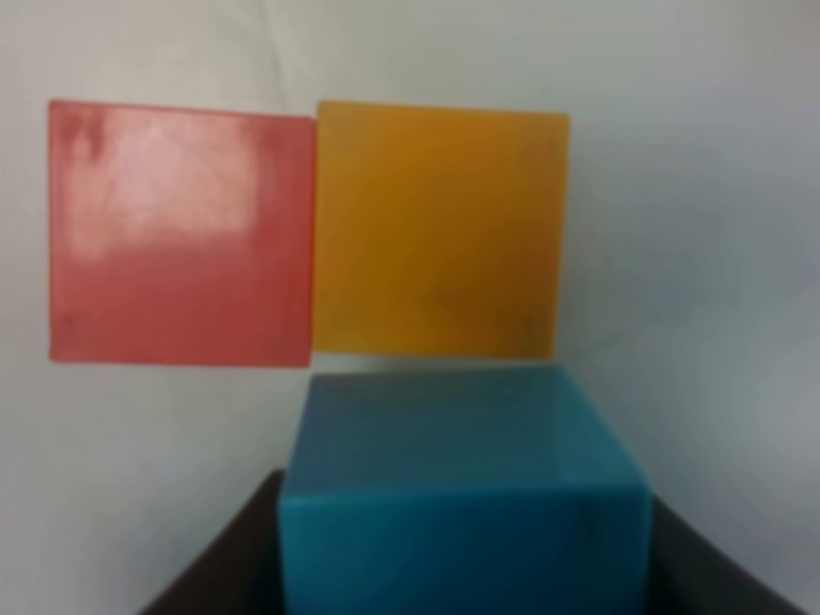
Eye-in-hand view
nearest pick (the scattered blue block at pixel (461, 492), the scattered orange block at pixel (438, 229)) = The scattered blue block
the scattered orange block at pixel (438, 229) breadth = 4.0 cm
